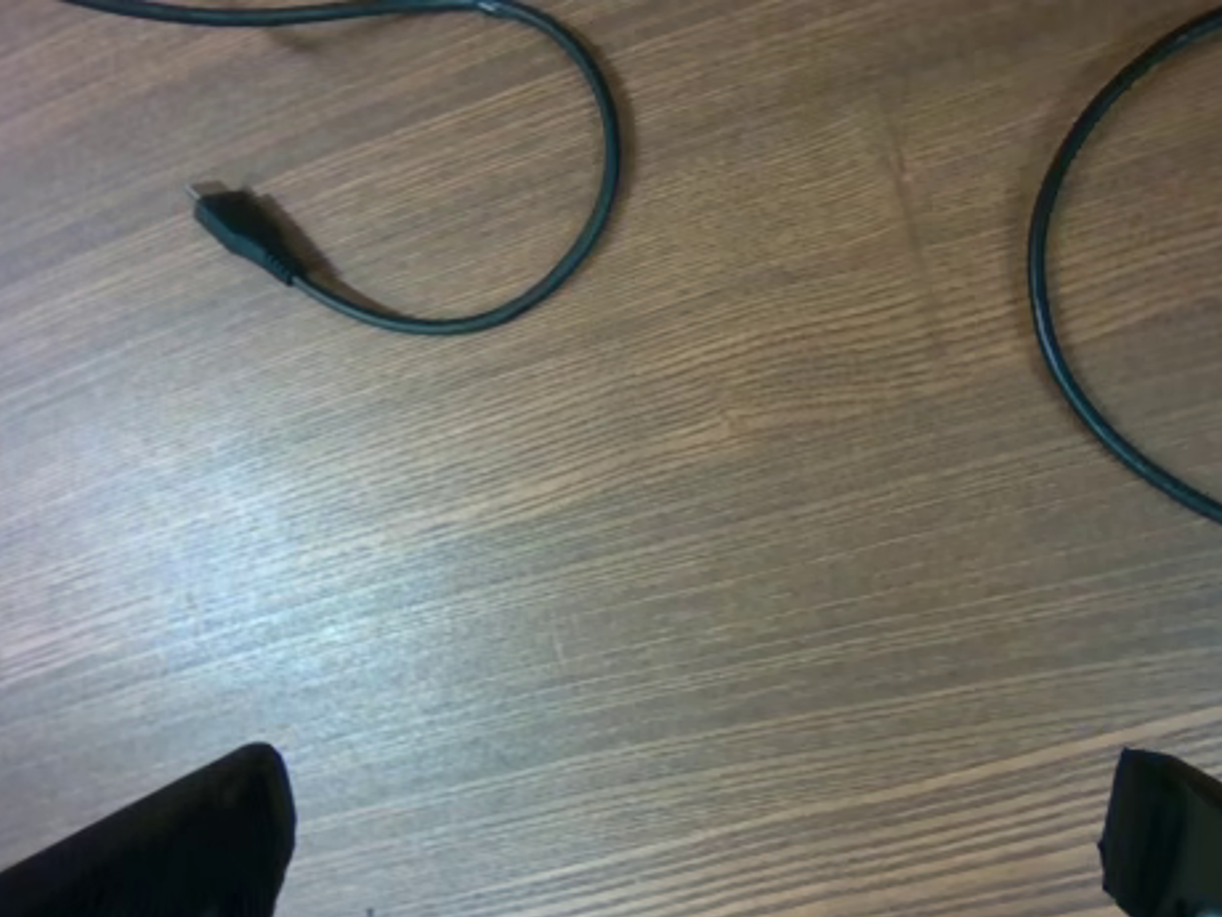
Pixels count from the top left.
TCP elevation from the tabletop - 191 mm
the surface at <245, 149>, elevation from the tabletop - 0 mm
